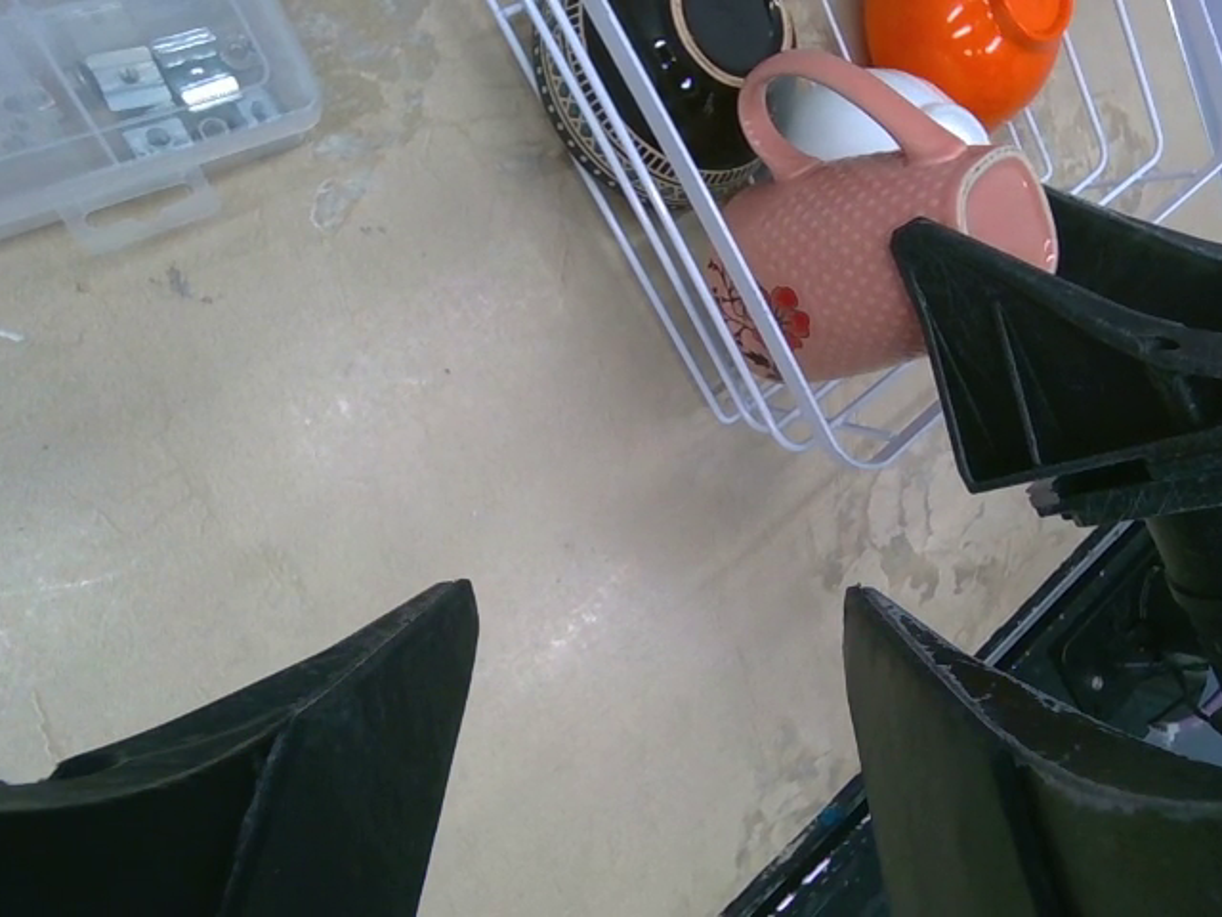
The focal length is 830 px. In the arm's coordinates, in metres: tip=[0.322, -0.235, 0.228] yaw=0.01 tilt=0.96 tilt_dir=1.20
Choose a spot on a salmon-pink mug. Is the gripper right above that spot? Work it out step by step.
Salmon-pink mug: at (814, 220)
Spot straight below the gripper: (431, 531)
Gap right in the picture ≈ 0.097 m
Gap up in the picture ≈ 0.107 m
Picture right, in the arm's axes = (cos(yaw), sin(yaw)) = (cos(0.01), sin(0.01)) = (1.000, 0.010)
Picture up, in the arm's axes = (-sin(yaw), cos(yaw)) = (-0.010, 1.000)
Move = gap right × picture right + gap up × picture up = 0.097 × (1.000, 0.010) + 0.107 × (-0.010, 1.000) = (0.096, 0.108) m
New position = tip + move = (0.322, -0.235) + (0.096, 0.108) = (0.418, -0.127) m
Distance to move = √(0.096² + 0.108²) = 0.144 m
Lined up (within 0.02 m)? 0.144 ≥ 0.02, so no
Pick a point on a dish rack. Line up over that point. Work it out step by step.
Dish rack: at (858, 419)
Spot straight below the gripper: (431, 531)
Gap right in the picture ≈ 0.223 m
Gap up in the picture ≈ 0.055 m
Picture right, in the arm's axes = (cos(yaw), sin(yaw)) = (cos(0.01), sin(0.01)) = (1.000, 0.010)
Picture up, in the arm's axes = (-sin(yaw), cos(yaw)) = (-0.010, 1.000)
Move = gap right × picture right + gap up × picture up = 0.223 × (1.000, 0.010) + 0.055 × (-0.010, 1.000) = (0.222, 0.057) m
New position = tip + move = (0.322, -0.235) + (0.222, 0.057) = (0.544, -0.178) m
Distance to move = √(0.222² + 0.057²) = 0.229 m
Lined up to begin with (within 0.02 m)? 0.229 ≥ 0.02, so no
